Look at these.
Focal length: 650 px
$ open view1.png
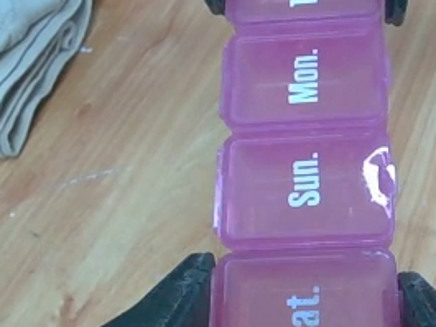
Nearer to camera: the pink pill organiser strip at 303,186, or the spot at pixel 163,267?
the pink pill organiser strip at 303,186
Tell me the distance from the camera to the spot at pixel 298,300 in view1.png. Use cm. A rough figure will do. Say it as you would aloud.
thirteen centimetres
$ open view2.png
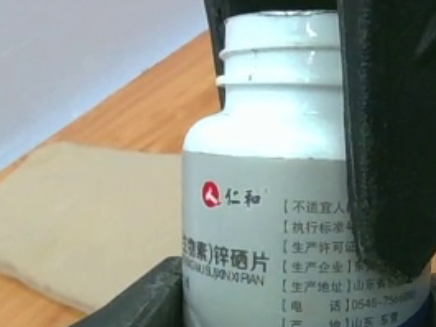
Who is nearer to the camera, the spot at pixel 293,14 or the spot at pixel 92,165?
the spot at pixel 293,14
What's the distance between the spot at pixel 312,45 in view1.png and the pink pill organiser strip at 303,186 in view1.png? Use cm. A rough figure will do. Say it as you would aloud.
four centimetres
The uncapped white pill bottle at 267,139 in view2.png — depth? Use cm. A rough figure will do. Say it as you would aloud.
eleven centimetres
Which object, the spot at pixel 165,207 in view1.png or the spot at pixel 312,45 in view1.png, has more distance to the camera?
the spot at pixel 165,207 in view1.png
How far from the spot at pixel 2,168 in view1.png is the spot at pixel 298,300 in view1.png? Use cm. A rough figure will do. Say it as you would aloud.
twenty-three centimetres
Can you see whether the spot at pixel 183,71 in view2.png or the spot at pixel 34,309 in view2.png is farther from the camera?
the spot at pixel 183,71 in view2.png
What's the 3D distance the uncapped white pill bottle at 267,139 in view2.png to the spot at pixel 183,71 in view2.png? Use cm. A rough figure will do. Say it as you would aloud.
sixty-one centimetres
